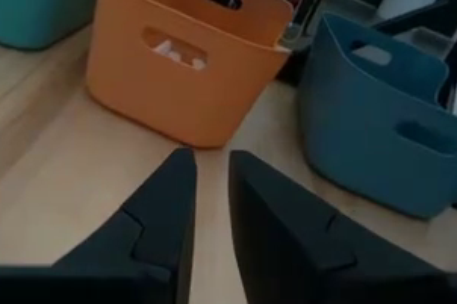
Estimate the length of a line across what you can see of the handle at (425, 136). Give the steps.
True size ~ 5.9 cm
Edges: (398, 123), (455, 151)
Apparent size = sqrt((455 - 398)**2 + (151 - 123)**2) = 64 px
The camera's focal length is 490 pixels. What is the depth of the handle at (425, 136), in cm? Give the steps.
Distance from the camera = focal length * true size / apparent size = 490 * 5.9 / 64 = 45.2 cm
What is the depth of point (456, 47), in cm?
68.0
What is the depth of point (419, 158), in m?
0.457
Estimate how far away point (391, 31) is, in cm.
68.2
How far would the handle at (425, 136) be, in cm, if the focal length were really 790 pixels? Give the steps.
Distance from the camera = focal length * true size / apparent size = 790 * 5.9 / 64 = 72.8 cm
